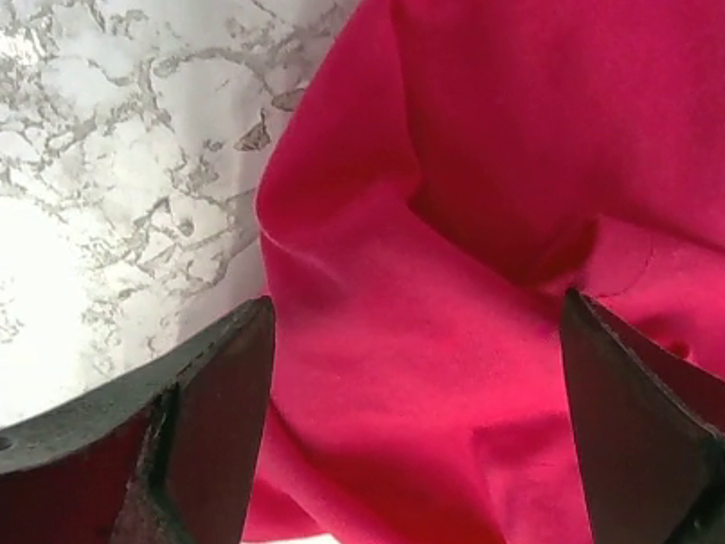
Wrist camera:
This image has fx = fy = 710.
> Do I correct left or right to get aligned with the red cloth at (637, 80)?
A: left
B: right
B: right
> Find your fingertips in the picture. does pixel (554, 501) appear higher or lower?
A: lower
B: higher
A: lower
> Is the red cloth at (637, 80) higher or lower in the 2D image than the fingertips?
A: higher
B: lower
A: higher
